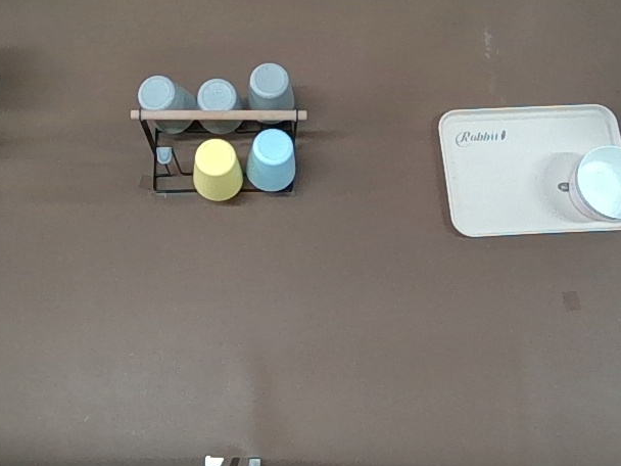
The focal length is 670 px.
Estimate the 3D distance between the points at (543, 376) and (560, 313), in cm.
10.2
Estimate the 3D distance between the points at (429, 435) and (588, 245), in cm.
40.1
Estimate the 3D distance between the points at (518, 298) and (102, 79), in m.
0.78
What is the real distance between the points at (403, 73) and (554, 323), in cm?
47.8
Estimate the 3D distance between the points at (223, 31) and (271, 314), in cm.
51.0
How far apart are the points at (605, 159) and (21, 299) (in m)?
0.96
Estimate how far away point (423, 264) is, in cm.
106.6
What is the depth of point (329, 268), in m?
1.06
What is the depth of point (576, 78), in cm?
117.0
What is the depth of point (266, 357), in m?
1.02
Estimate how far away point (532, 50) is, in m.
1.19
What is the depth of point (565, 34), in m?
1.20
